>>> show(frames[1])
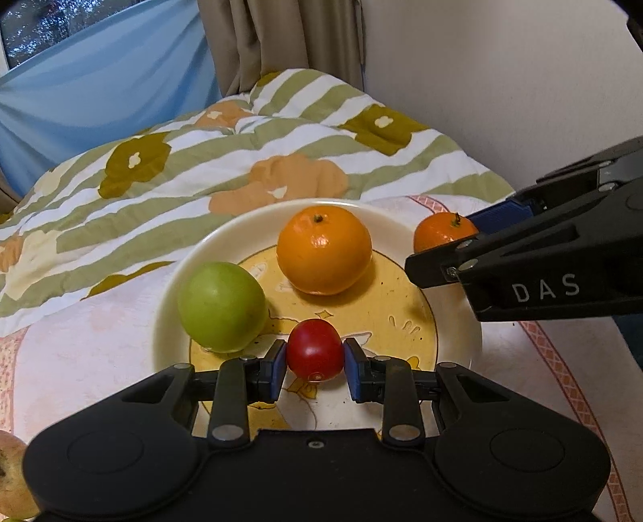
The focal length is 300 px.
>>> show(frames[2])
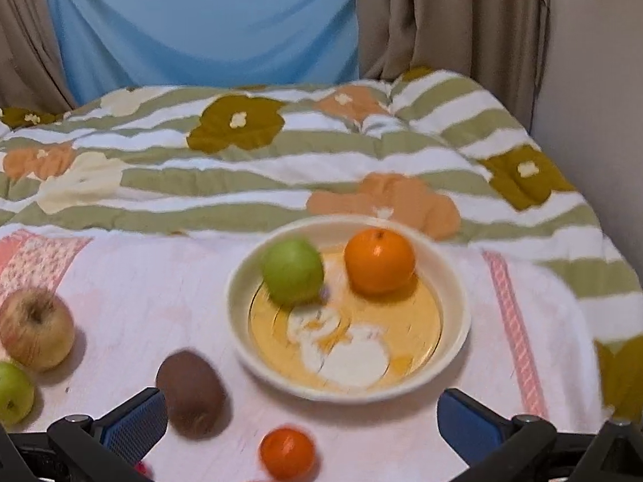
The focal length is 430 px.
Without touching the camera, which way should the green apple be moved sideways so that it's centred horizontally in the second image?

right

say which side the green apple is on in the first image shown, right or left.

left

